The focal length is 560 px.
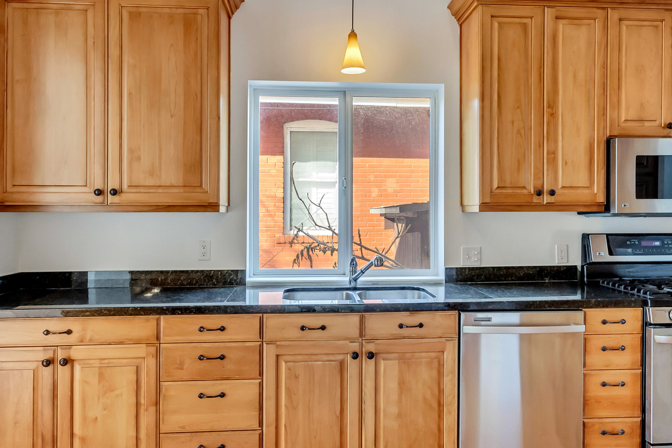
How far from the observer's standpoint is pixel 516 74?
279cm

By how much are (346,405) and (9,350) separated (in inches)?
57.7

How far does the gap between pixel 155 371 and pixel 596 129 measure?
244 cm

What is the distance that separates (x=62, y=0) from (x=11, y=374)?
1707 mm

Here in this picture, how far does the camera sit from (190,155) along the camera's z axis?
2.68 meters

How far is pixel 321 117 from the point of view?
3.14m

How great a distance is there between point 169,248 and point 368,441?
1.44 meters

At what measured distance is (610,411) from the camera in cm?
261

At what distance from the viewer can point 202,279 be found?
3049 mm

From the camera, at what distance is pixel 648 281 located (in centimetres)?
307

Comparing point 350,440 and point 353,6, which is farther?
point 353,6

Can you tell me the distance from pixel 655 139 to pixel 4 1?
3.27m

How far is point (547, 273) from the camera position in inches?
125

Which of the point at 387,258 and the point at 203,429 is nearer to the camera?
the point at 203,429

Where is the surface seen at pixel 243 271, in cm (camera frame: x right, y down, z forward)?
(-51, 26, 307)

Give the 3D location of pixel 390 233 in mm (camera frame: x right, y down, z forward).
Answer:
(316, 51, 3182)

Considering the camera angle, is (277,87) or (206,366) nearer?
(206,366)

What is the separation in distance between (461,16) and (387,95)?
1.93 ft

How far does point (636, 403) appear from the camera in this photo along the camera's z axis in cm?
262

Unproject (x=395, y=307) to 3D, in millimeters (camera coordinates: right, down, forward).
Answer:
(272, 377, 2521)

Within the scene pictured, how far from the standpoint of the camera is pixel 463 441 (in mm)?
2561
